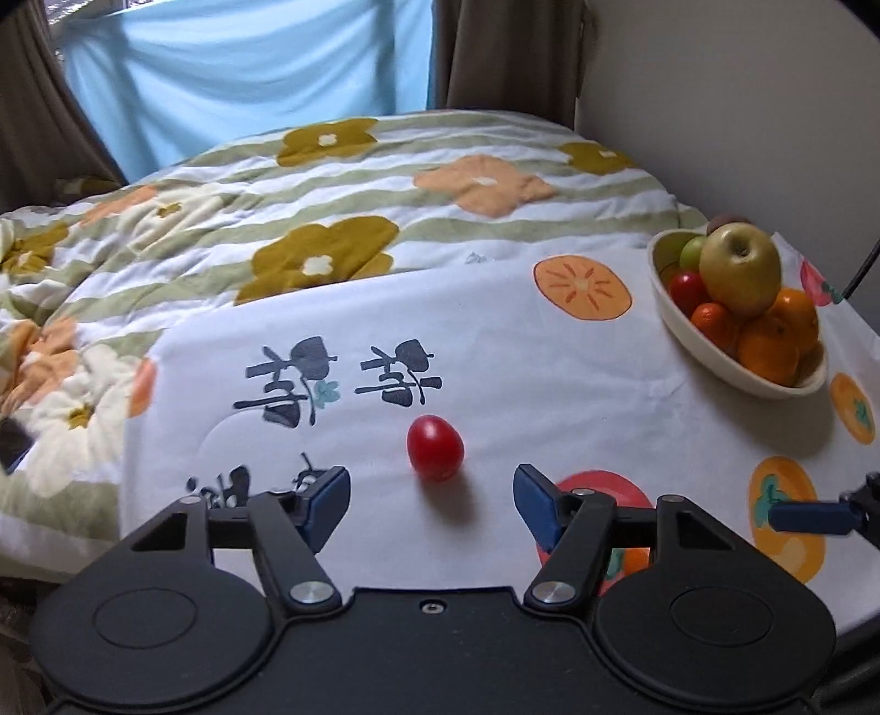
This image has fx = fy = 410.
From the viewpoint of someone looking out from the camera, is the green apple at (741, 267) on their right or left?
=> Right.
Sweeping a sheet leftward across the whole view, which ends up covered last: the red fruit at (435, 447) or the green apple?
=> The red fruit.
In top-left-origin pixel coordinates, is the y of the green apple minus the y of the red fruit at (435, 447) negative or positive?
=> Negative.
